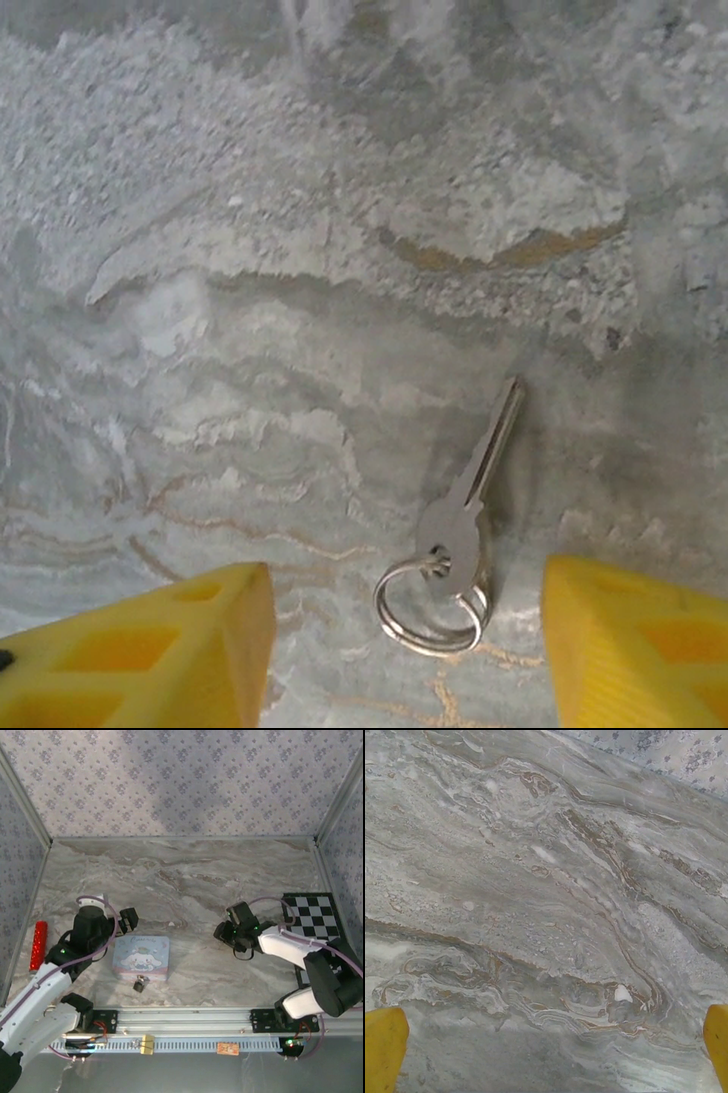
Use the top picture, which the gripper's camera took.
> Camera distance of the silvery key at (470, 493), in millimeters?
103 mm.
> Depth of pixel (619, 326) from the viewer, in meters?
0.086 m.
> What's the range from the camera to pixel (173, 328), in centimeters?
13.2 cm.
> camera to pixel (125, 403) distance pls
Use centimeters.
14.5 cm.
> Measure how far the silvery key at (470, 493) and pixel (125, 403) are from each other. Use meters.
0.087 m.
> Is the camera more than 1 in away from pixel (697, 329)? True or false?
True.
